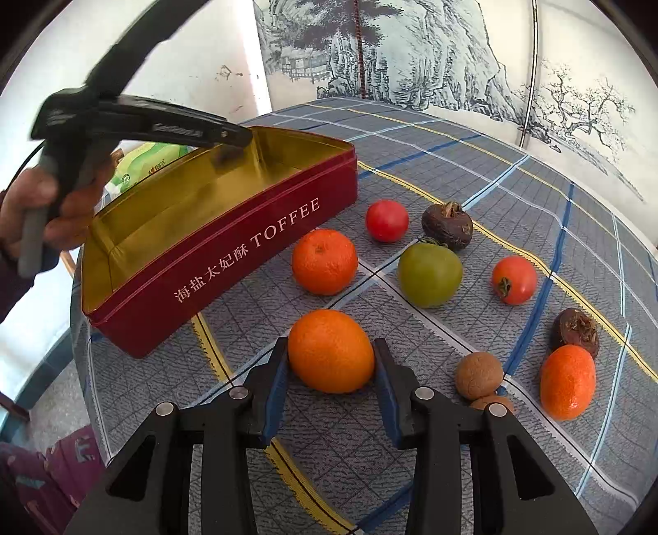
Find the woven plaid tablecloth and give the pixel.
(452,173)
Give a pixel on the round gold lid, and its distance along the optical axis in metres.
I can't find the round gold lid in this picture.
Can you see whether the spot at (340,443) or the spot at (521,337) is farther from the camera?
the spot at (521,337)
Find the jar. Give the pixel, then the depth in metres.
I don't see any jar in this image.
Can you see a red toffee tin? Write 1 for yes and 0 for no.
1
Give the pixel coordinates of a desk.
(370,459)
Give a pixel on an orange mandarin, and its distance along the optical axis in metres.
(331,356), 0.099 meters
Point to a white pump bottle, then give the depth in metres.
I don't see the white pump bottle anywhere in the frame.
